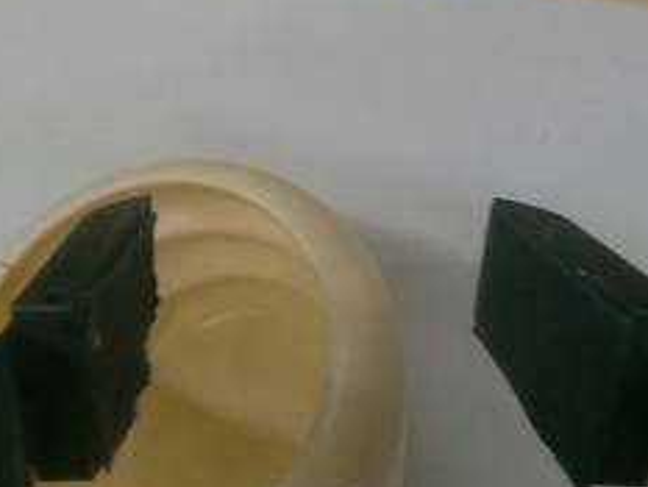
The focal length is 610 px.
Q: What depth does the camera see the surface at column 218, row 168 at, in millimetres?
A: About 139mm.
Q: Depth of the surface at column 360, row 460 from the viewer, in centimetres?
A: Close to 11.3cm.
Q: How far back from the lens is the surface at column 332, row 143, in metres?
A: 0.254m, roughly.
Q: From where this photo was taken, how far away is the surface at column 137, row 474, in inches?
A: The camera is 8.0in from the surface at column 137, row 474.
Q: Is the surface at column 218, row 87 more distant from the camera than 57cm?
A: No.
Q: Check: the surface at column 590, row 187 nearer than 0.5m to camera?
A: Yes.
